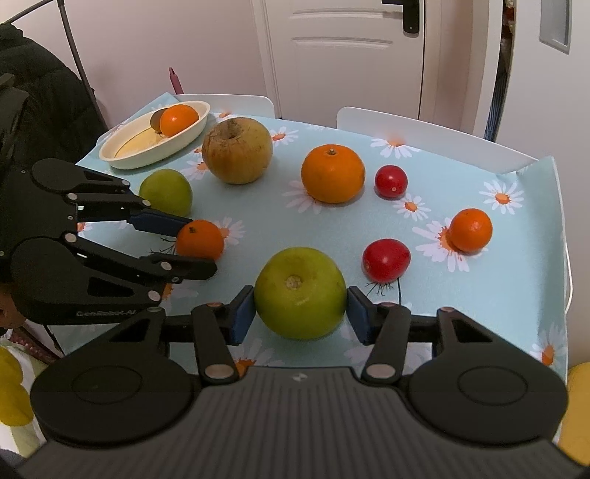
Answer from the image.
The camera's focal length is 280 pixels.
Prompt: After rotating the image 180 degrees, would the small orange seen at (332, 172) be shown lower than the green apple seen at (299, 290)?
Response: yes

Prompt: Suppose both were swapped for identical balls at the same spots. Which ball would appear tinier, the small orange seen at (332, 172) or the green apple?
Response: the small orange

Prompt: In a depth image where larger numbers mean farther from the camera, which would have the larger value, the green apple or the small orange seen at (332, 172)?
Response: the small orange

